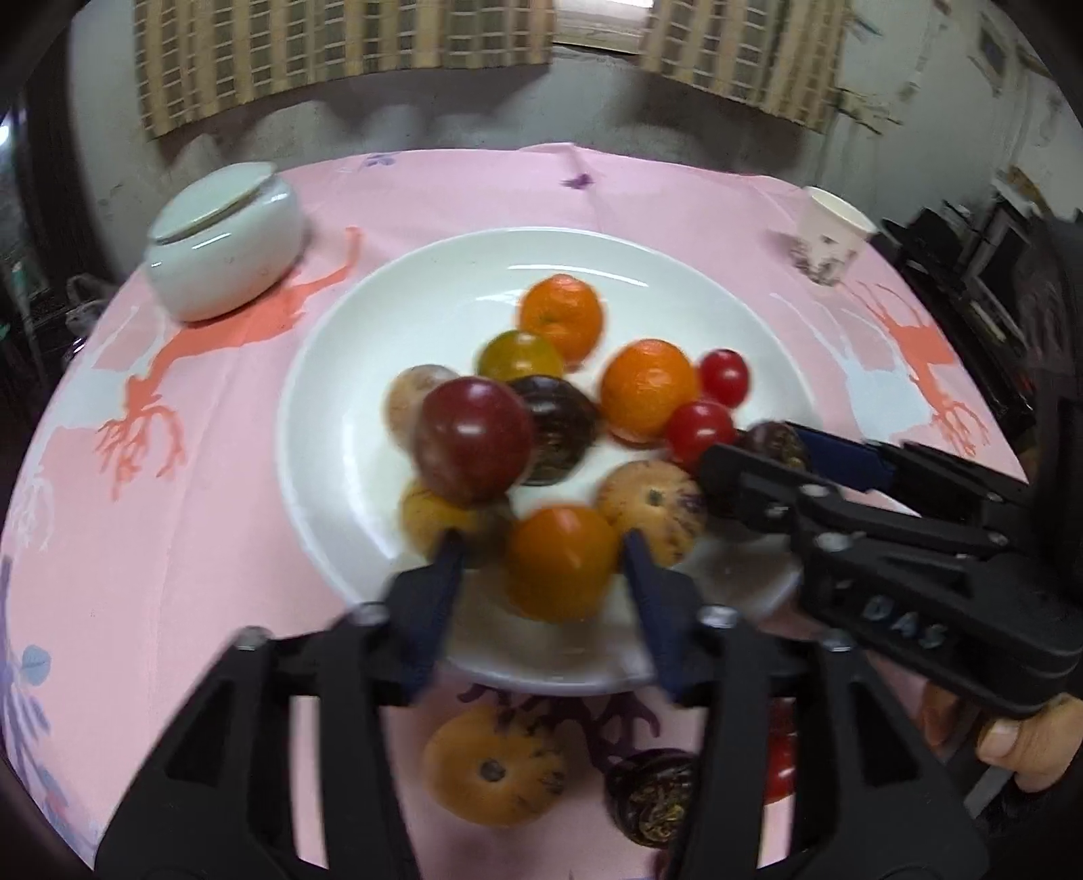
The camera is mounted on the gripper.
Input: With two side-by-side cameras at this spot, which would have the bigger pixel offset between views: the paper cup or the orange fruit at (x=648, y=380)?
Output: the orange fruit
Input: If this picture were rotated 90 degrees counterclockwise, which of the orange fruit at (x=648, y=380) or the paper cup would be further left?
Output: the paper cup
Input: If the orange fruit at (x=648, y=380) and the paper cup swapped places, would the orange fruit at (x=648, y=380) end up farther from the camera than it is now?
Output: yes
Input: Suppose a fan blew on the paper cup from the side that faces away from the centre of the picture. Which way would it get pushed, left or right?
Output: left
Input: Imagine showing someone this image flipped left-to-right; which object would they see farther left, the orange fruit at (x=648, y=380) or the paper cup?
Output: the paper cup
